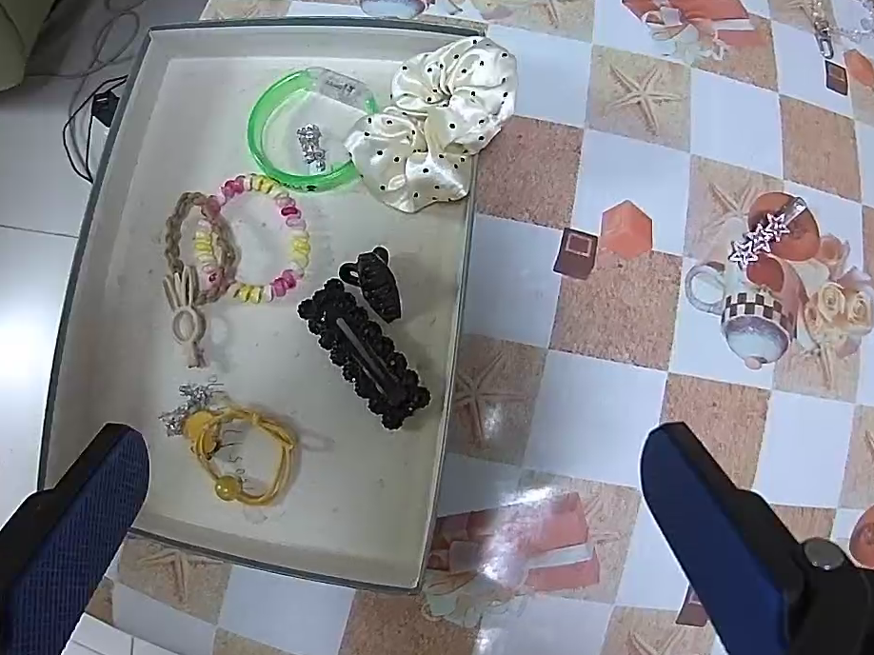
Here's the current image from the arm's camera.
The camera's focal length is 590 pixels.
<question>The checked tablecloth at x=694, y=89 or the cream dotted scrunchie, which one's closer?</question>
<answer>cream dotted scrunchie</answer>
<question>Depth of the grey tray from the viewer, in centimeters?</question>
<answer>30.9</answer>
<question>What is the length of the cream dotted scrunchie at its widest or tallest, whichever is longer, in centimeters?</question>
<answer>10.0</answer>
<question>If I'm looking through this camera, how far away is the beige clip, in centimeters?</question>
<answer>30.7</answer>
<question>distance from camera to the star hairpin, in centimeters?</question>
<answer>28.5</answer>
